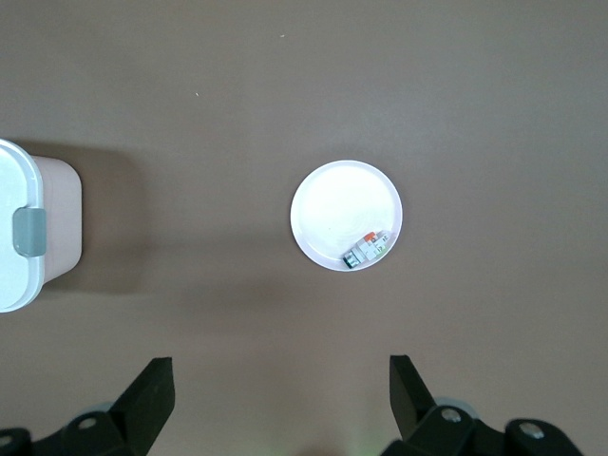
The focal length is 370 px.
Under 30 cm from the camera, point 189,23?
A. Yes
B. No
B. No
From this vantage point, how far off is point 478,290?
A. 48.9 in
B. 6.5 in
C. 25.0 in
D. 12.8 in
C. 25.0 in
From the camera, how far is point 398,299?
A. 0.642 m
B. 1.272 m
A. 0.642 m
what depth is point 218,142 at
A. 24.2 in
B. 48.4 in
A. 24.2 in
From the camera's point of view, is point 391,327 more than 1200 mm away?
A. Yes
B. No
B. No
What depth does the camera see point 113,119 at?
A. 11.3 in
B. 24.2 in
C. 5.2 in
B. 24.2 in
